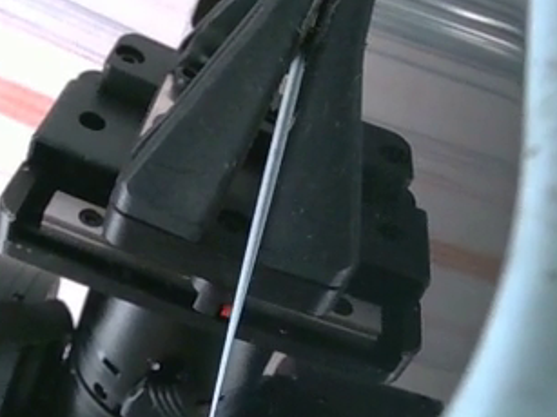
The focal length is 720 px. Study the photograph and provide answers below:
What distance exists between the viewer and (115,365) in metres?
0.192

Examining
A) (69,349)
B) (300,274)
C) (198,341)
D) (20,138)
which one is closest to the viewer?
(300,274)

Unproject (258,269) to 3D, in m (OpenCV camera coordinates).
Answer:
(-0.004, 0.013, 0.154)

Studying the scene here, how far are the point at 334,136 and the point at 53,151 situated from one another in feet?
0.214

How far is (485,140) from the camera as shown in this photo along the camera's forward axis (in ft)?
2.679

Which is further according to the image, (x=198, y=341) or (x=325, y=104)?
(x=198, y=341)

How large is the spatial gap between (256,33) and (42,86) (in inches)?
25.49

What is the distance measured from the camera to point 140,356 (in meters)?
0.186

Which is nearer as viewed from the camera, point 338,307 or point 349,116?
point 349,116

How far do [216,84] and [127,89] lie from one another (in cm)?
5.2

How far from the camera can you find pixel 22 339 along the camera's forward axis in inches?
8.30

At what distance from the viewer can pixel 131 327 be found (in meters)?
0.184

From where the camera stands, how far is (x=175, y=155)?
0.464 feet

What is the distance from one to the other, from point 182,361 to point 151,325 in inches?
0.52

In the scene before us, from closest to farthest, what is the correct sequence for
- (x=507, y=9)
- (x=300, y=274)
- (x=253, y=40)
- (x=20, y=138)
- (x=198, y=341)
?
(x=253, y=40) < (x=300, y=274) < (x=198, y=341) < (x=20, y=138) < (x=507, y=9)

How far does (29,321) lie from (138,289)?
0.231ft

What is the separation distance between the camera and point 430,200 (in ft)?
2.605

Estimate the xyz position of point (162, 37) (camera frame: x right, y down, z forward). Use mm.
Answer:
(-122, -178, 765)

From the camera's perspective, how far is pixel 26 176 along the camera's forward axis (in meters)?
0.161

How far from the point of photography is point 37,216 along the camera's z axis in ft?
0.522

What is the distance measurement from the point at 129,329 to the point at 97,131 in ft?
0.169

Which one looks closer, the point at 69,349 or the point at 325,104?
the point at 325,104

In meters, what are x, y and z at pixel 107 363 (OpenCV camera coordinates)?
(-0.048, 0.043, 0.194)
